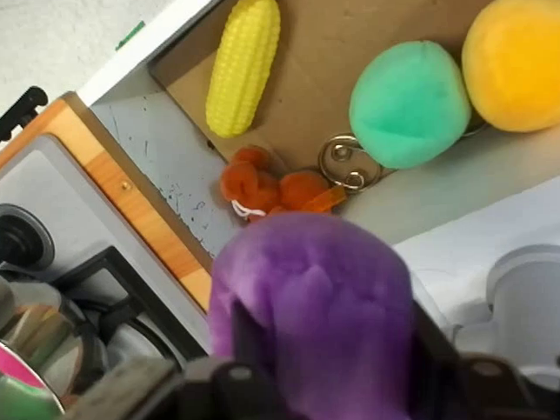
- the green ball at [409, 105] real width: 2.6in
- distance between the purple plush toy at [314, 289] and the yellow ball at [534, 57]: 9.2in
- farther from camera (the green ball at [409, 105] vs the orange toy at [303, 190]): The orange toy
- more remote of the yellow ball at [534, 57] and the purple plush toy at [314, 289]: The yellow ball
